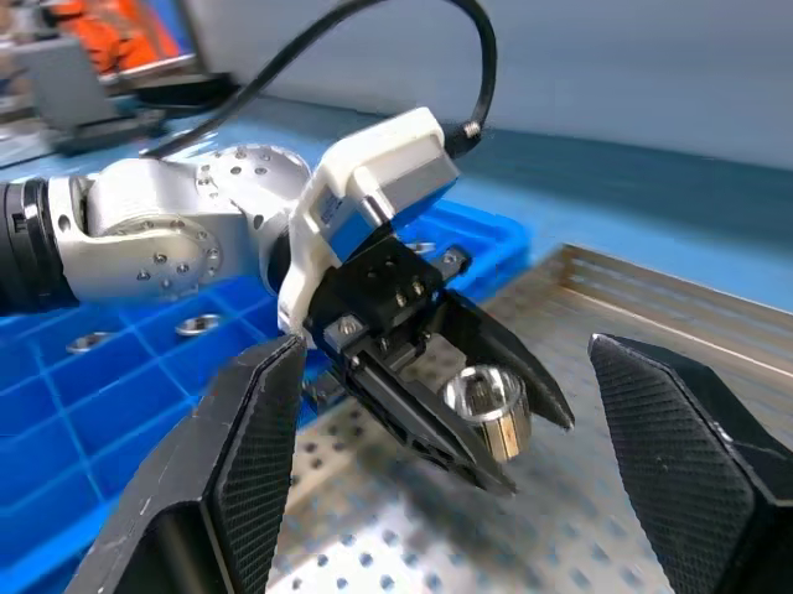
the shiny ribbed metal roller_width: 38 millimetres
